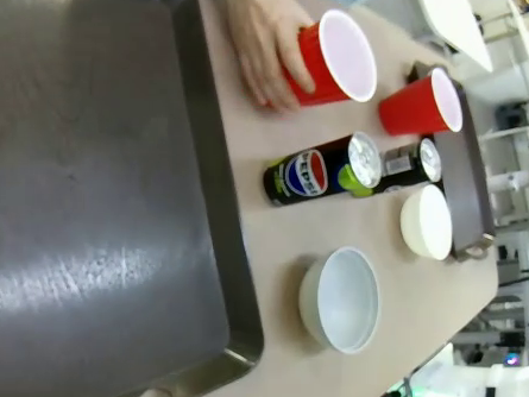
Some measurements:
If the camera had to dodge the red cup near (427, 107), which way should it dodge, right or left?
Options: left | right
left
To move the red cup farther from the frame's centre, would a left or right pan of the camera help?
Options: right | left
left
